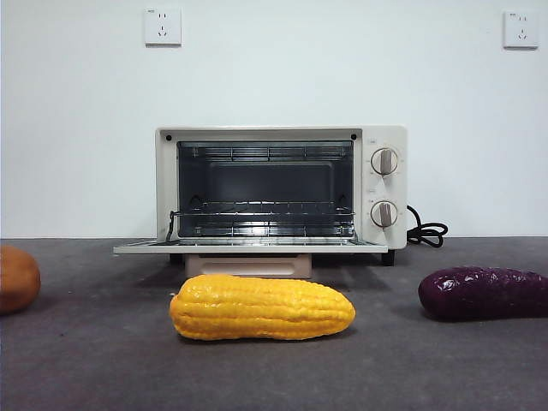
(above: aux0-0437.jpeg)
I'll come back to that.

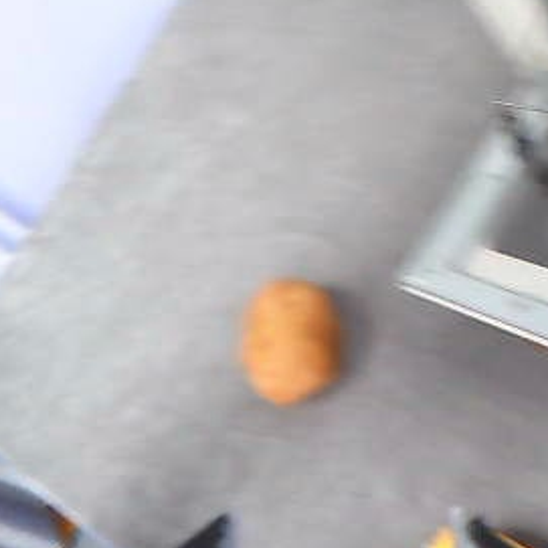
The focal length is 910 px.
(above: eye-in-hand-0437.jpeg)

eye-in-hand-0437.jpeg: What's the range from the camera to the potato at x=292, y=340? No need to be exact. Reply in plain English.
I'd say 57cm.
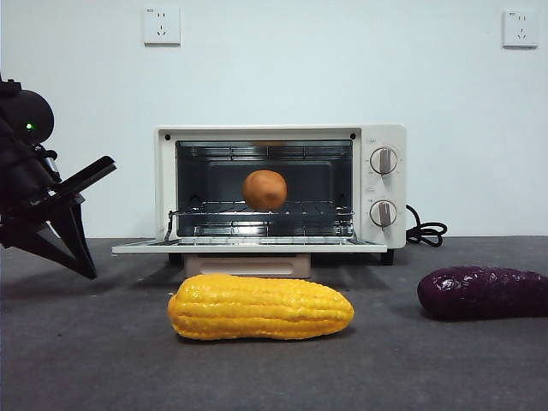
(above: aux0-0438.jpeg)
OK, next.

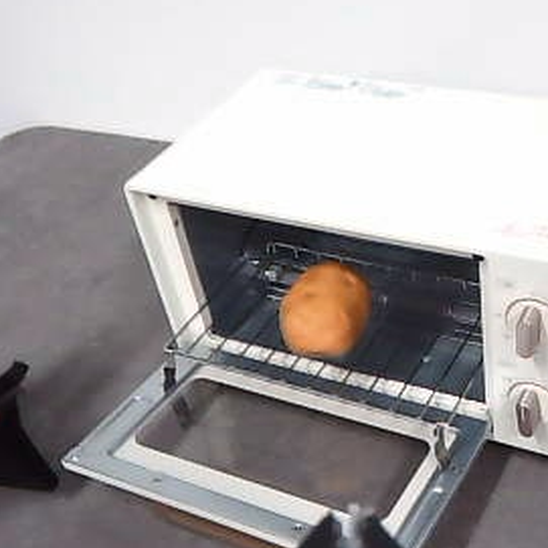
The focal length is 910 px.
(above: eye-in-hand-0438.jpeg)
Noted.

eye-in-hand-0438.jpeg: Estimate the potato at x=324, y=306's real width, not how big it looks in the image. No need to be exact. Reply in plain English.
Close to 7cm.
